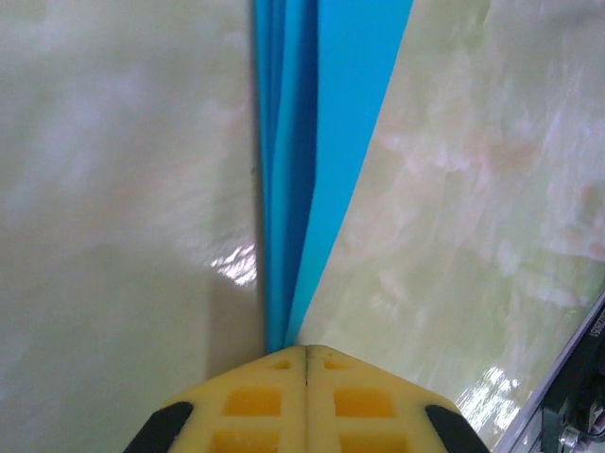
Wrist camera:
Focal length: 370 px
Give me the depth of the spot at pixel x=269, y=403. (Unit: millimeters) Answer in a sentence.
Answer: Seen from the camera, the spot at pixel x=269, y=403 lies at a depth of 72 mm.
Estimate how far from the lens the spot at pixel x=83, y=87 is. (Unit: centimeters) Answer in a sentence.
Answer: The spot at pixel x=83, y=87 sits 5.6 cm from the camera.
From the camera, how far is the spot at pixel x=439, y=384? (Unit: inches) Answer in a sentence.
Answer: The z-distance from the camera to the spot at pixel x=439, y=384 is 5.8 in.
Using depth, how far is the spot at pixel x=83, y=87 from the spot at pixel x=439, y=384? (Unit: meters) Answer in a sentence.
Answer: As the crow flies, the spot at pixel x=83, y=87 to the spot at pixel x=439, y=384 is 0.151 m.
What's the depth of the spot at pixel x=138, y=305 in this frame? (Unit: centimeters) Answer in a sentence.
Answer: The estimated depth of the spot at pixel x=138, y=305 from the camera is 6.7 cm.
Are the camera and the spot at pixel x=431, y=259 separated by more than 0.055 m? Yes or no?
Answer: Yes
